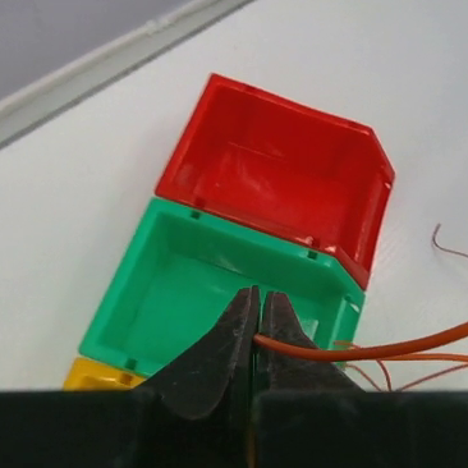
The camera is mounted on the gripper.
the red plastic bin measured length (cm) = 17.7
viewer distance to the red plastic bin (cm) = 46.9
